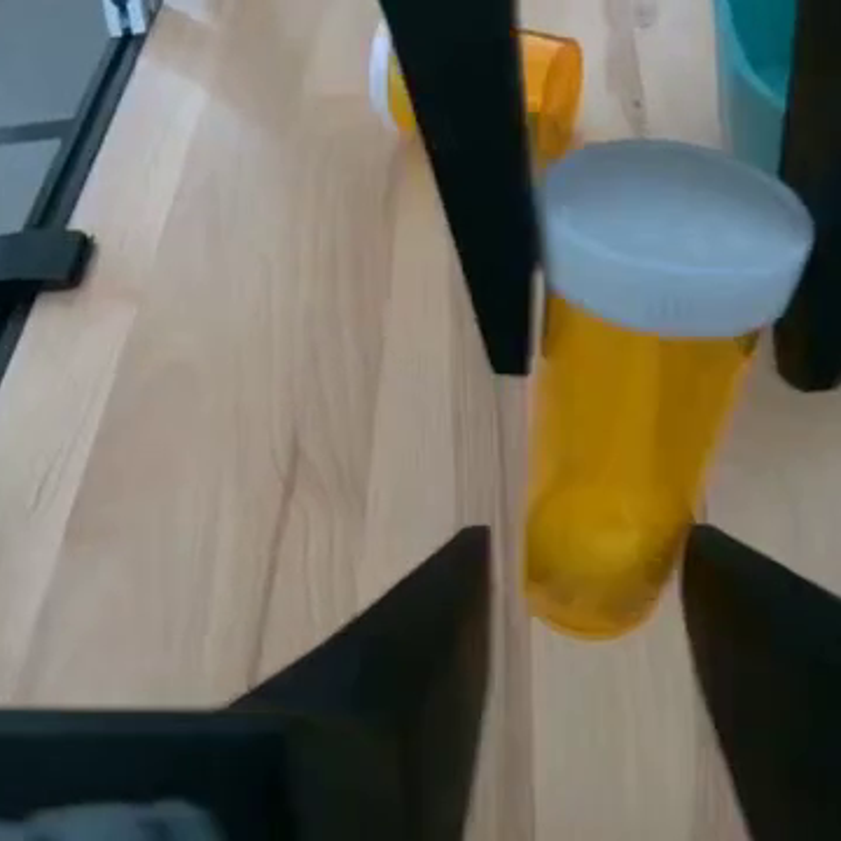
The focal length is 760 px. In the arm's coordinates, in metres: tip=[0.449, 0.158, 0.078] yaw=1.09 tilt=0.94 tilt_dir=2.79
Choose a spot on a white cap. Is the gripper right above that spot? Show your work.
White cap: pixel (678, 232)
Going straight down, the gripper lands at: (585, 552)
Offset right in the image ≈ 0.014 m
Offset up in the image ≈ 0.006 m
Image right, in the arm's axes = (cos(yaw), sin(yaw)) = (cos(1.09), sin(1.09)) = (0.462, 0.887)
Image up, in the arm's axes = (-sin(yaw), cos(yaw)) = (-0.887, 0.462)
Move = offset right * image right + offset up * image up = 0.014 * (0.462, 0.887) + 0.006 * (-0.887, 0.462) = (0.001, 0.015) m
New position = tip + move = (0.449, 0.158) + (0.001, 0.015) = (0.450, 0.173) m
Distance to move = sqrt(0.001^2 + 0.015^2) = 0.015 m
Lined up (within 0.02 m)? 0.015 < 0.02, so yes
